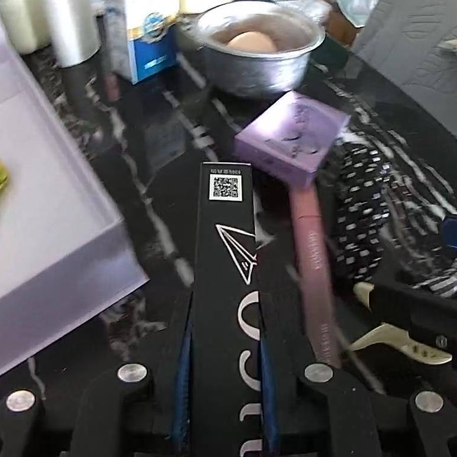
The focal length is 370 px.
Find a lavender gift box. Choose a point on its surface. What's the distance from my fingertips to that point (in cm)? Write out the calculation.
Where the fingertips would meet: pixel (220, 303), depth ≈ 13.1 cm
Lavender gift box: pixel (290, 139), depth ≈ 21.9 cm
Forward = object depth − fingertip depth = 21.9 − 13.1 = 8.8 cm
Right of the fingertips ≈ 4.3 cm
Down from the fingertips ≈ -7.7 cm
Total distance = √(forward² + right² + down²) = √(8.8² + 4.3² + (-7.7)²) = 12.5 cm
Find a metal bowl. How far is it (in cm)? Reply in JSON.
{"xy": [247, 74], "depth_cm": 25.1}
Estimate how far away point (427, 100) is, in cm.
42.0
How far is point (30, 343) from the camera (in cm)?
15.9
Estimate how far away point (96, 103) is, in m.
0.28
